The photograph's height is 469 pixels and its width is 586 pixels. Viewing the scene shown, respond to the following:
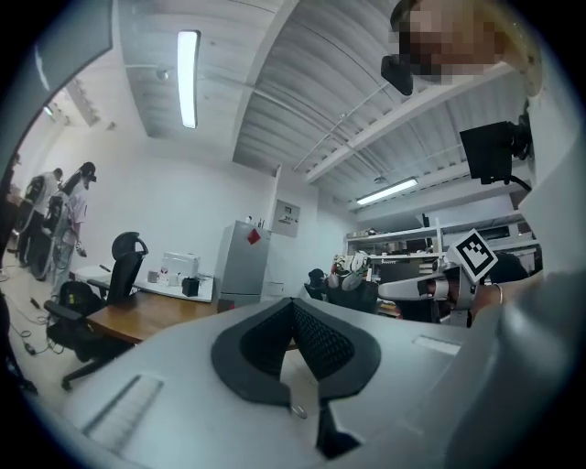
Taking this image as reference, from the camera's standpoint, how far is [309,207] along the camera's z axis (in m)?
2.695

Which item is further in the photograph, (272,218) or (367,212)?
(367,212)

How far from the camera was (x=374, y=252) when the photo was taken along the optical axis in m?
3.234

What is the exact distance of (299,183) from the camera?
8.718 ft

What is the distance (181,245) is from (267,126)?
211.2 cm

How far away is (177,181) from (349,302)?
8.964 feet

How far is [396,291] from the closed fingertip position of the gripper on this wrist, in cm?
16.3

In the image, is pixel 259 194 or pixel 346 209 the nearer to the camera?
pixel 259 194

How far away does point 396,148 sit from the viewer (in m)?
1.680

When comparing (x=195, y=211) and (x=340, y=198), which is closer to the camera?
(x=195, y=211)

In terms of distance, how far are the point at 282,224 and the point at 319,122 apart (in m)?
1.653

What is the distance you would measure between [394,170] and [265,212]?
254.4 centimetres

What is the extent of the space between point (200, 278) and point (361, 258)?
1737mm

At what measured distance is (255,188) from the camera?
7.765ft

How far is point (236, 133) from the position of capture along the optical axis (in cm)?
160.9

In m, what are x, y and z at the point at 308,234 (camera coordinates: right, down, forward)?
(0.290, 0.023, 2.593)

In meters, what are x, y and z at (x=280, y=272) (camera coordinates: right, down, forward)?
(-0.197, 0.649, 2.197)

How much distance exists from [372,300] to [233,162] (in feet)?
9.159

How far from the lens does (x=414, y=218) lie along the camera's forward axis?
2.958 m

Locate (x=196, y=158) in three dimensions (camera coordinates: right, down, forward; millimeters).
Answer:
(-1606, -1251, 1865)

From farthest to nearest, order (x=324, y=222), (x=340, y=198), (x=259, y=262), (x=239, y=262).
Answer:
1. (x=340, y=198)
2. (x=324, y=222)
3. (x=259, y=262)
4. (x=239, y=262)

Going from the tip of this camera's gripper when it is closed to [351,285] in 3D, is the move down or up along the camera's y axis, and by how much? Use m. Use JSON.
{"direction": "down", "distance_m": 0.356}

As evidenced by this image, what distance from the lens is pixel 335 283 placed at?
108.2 centimetres

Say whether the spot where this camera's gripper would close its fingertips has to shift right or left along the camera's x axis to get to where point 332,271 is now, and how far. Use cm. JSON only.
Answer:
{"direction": "right", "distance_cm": 33.7}

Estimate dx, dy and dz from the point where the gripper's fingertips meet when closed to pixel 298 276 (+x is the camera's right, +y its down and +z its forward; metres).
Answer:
(0.085, 0.712, 2.258)

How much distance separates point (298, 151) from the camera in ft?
7.119

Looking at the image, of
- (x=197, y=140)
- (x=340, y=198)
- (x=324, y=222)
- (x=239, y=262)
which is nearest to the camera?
(x=239, y=262)
